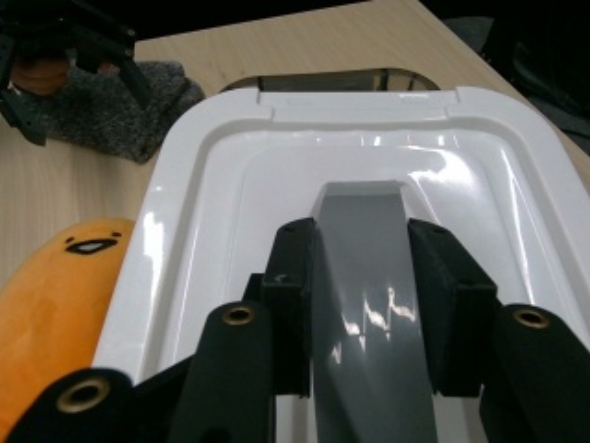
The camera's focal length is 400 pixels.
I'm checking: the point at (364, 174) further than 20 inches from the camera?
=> nope
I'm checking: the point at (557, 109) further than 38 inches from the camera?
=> yep
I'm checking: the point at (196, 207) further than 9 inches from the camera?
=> nope
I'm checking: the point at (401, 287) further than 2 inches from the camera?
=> yep
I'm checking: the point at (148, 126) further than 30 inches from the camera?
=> nope
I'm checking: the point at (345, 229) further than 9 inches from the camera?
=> nope
